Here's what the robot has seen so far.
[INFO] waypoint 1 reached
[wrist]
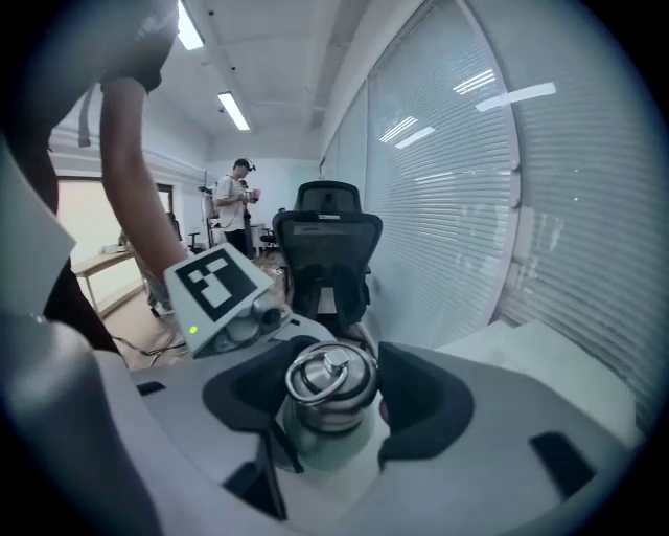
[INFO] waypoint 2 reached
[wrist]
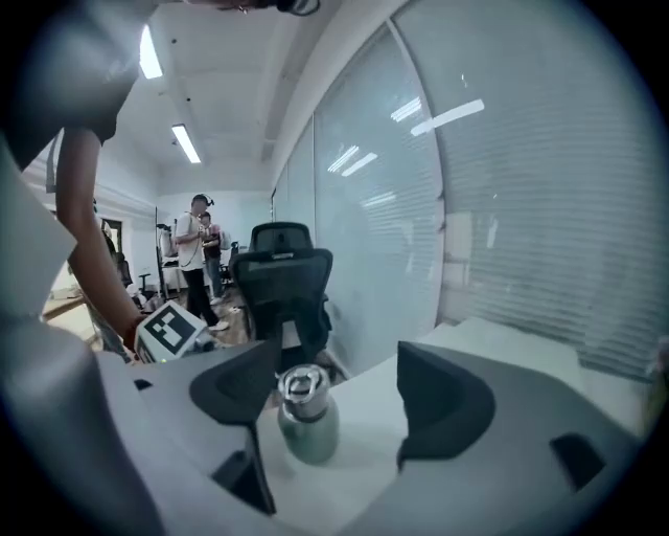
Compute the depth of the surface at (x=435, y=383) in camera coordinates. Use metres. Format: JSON {"answer_m": 0.05}
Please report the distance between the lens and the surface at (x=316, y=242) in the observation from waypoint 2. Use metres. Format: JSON {"answer_m": 1.33}
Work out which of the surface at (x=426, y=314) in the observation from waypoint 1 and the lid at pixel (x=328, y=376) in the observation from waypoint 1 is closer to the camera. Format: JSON {"answer": "lid at pixel (x=328, y=376) in the observation from waypoint 1"}
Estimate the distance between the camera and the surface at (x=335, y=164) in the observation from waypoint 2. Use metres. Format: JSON {"answer_m": 0.95}
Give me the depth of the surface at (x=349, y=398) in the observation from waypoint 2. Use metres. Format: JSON {"answer_m": 0.23}
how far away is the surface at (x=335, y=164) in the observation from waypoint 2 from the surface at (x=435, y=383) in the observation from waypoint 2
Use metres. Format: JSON {"answer_m": 1.15}
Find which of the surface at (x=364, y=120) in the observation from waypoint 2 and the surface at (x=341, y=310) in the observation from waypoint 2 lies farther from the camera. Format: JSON {"answer": "surface at (x=341, y=310) in the observation from waypoint 2"}
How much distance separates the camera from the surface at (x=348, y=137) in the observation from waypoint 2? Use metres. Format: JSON {"answer_m": 0.79}
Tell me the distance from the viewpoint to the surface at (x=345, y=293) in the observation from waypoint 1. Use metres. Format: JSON {"answer_m": 0.84}
